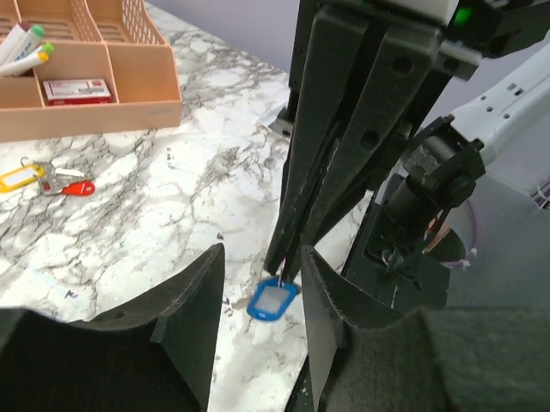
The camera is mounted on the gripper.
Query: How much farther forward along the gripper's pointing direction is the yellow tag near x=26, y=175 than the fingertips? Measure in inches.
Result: Approximately 6.9 in.
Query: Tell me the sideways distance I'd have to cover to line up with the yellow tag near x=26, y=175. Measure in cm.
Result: It's 26.2 cm left.
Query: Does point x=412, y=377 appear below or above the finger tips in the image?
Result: In the image, point x=412, y=377 is below the finger tips.
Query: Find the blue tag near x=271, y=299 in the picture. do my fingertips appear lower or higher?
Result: In the picture, the fingertips appear higher than the blue tag near x=271, y=299.
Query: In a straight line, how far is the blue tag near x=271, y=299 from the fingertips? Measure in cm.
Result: Distance is 4.6 cm.
